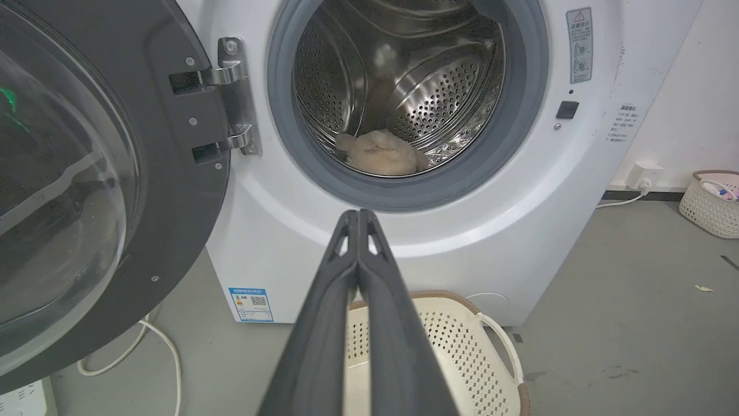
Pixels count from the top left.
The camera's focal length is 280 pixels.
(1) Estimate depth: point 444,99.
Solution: approx. 72.5 cm
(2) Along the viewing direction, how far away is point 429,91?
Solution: approx. 71.7 cm
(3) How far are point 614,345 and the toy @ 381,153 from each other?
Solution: approx. 66.0 cm
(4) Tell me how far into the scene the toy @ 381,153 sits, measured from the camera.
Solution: approx. 53.8 cm
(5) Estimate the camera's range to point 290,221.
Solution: approx. 44.0 cm
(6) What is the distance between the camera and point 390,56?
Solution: approx. 67.0 cm
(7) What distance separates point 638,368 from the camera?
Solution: approx. 54.8 cm
